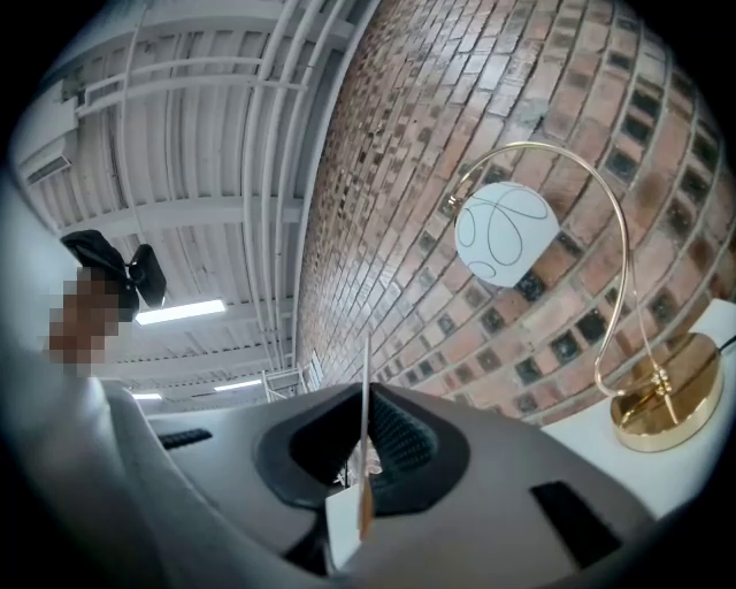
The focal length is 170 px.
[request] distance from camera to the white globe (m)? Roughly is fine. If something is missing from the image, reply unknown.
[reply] I'd estimate 0.14 m.
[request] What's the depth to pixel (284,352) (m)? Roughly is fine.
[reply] 3.76 m or so.
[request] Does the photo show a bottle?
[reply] no
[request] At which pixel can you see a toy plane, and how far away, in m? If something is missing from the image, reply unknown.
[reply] unknown
